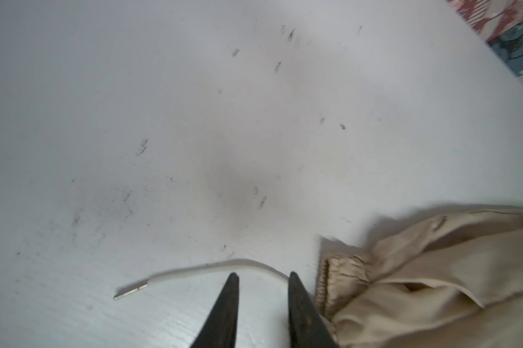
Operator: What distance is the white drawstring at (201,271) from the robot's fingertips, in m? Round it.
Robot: 0.07 m, roughly.
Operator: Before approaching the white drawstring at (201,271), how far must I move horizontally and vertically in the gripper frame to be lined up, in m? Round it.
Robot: Move the gripper 0.04 m left and 0.04 m down.
